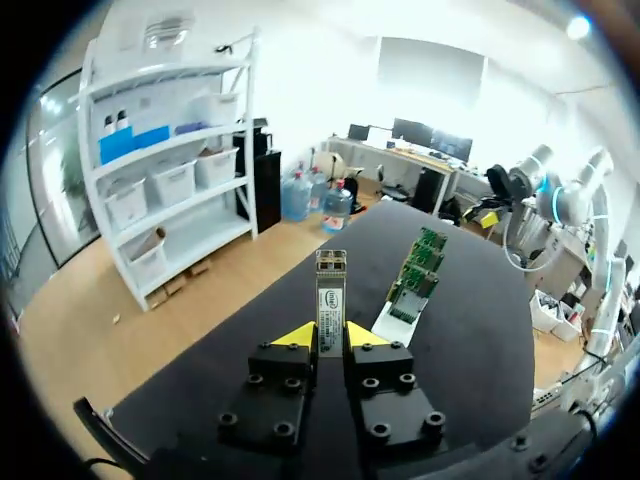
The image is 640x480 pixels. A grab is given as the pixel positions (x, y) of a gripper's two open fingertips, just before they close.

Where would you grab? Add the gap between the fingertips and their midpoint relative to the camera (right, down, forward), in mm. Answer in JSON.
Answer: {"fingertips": [[399, 270], [433, 298]], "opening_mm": 77, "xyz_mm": [140, 65, 319]}

